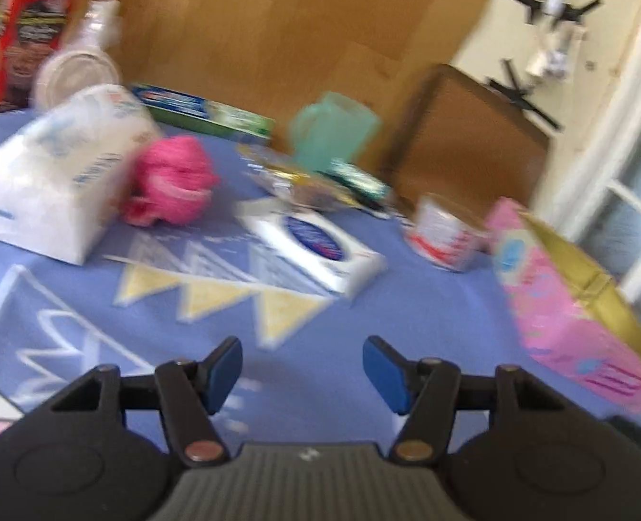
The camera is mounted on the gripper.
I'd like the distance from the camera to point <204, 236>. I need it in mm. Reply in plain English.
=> Close to 245 mm.
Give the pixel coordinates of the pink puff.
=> <174, 182>
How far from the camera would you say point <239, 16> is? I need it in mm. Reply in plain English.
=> The camera is 404 mm from point <239, 16>.
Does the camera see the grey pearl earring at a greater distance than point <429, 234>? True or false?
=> I can't find the grey pearl earring in this picture.
